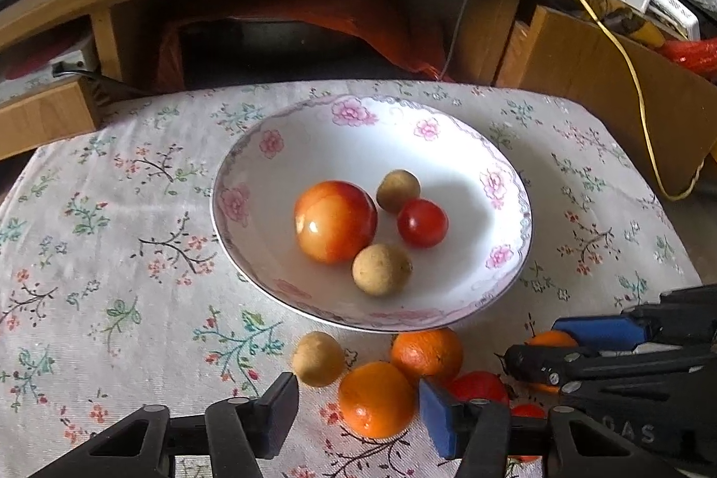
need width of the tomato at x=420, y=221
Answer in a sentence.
To fit around the tomato at x=420, y=221, the fingers should spread 0.028 m.
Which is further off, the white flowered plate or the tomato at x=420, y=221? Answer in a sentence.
Out of the white flowered plate and the tomato at x=420, y=221, the one further from the camera is the white flowered plate.
